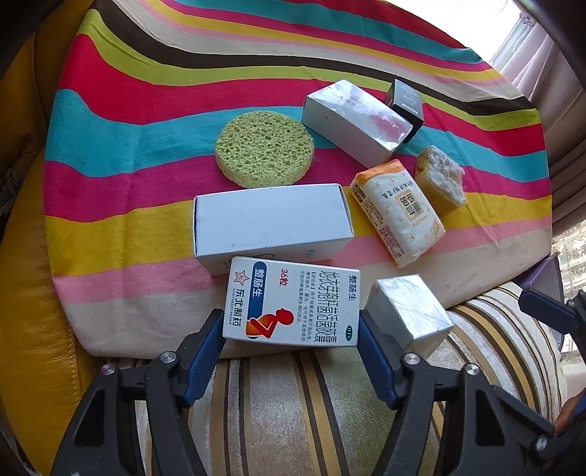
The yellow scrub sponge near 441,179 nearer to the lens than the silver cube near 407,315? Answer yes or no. No.
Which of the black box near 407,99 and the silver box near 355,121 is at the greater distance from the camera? The black box is further away.
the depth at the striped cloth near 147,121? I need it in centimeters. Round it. That's 17 centimeters.
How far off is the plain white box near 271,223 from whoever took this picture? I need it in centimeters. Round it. It's about 11 centimeters away.
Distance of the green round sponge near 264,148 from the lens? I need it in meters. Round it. The depth is 0.16 meters.
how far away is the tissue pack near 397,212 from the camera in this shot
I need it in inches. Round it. Roughly 6 inches.
